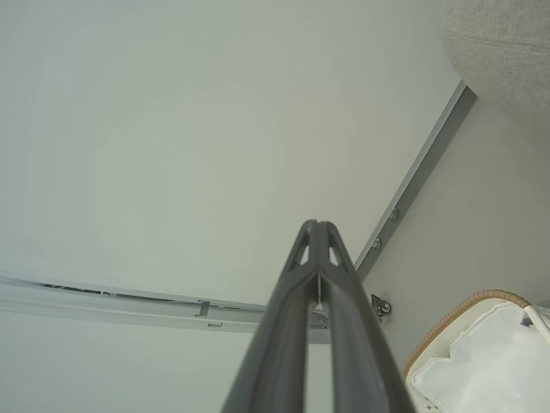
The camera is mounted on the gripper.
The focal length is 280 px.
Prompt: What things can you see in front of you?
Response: Pale panels, metal rails, a lined container, beige fabric

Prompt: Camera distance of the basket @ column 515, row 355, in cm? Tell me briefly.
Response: Looks like 35.5 centimeters.

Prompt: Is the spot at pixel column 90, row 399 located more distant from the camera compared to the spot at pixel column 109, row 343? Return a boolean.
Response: false

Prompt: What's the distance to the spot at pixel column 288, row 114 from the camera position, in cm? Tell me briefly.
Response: Looks like 58.5 centimeters.

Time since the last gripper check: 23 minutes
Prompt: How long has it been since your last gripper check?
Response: It has been 23 minutes since my last gripper check.

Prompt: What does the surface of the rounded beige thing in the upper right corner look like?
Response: It has a soft, woven fabric texture with a visible seam.

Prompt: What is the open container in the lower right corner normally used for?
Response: Holding or storing things

